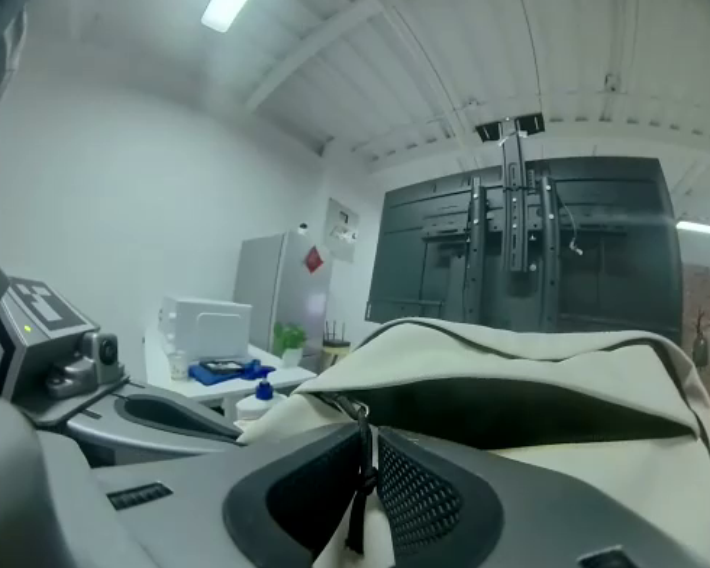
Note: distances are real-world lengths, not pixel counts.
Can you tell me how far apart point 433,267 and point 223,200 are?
1760 millimetres

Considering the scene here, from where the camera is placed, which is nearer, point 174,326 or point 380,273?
point 174,326

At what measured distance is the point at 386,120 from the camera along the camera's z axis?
6.600 ft

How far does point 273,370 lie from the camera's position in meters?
0.879

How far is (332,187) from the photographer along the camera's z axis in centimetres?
230.8

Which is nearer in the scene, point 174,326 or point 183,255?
point 174,326

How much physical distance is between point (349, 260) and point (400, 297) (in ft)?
5.271

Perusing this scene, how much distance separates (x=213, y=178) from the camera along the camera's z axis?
1612mm

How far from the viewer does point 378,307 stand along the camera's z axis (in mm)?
989

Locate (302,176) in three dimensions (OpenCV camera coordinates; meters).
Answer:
(-0.556, -1.133, 2.202)

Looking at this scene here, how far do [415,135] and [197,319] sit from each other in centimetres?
255.7

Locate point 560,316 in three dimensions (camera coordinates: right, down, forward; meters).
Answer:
(0.584, 0.077, 0.473)

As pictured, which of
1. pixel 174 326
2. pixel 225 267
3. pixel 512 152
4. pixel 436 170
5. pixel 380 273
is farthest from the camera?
pixel 436 170

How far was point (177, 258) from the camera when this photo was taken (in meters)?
1.436

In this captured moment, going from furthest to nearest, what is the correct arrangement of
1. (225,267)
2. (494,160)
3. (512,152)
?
(494,160)
(225,267)
(512,152)

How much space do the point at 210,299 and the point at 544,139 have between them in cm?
324.4

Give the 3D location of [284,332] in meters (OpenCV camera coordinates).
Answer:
(-0.318, 0.213, 0.950)

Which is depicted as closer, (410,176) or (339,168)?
(339,168)

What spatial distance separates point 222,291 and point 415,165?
2.386 metres

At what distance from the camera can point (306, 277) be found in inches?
62.20

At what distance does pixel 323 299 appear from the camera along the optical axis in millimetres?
1751

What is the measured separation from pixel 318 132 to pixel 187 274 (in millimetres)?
1980

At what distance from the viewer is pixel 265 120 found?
190.7 centimetres
